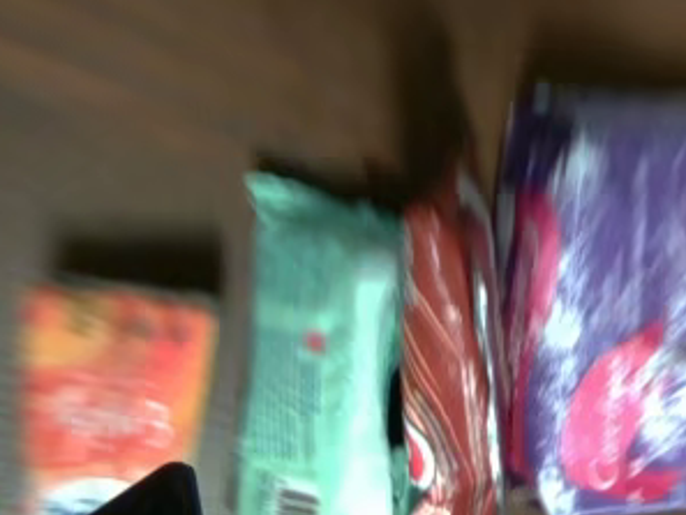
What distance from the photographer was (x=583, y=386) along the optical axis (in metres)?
0.216

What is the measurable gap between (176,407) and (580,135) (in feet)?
0.454

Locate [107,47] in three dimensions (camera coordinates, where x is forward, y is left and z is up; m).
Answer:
(0.236, 0.070, 0.064)

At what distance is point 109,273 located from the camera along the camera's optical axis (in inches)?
9.69

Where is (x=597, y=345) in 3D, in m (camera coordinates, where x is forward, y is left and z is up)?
(0.214, -0.075, -0.026)

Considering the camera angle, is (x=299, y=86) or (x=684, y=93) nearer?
(x=299, y=86)

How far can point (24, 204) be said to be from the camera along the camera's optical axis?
0.786ft

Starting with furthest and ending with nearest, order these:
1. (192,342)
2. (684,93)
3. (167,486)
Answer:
(684,93) > (192,342) > (167,486)

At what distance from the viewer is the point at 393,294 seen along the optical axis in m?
0.215

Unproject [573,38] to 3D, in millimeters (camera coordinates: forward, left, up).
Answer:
(259, -83, 79)

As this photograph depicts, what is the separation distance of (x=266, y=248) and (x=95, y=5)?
0.088 meters

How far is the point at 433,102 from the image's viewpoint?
254 mm

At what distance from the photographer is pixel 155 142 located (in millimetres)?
242

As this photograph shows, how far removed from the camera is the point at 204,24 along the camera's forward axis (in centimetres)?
23.9

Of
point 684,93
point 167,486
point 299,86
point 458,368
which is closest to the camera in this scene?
point 167,486

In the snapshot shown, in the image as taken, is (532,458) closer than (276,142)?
Yes

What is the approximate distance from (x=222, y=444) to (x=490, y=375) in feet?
0.339

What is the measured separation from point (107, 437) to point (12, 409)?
49mm

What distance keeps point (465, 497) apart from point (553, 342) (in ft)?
0.175

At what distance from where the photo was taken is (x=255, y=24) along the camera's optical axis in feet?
0.793

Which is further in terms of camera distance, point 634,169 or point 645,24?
point 645,24

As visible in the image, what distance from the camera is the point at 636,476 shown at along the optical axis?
22.4 cm

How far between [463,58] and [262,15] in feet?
0.223
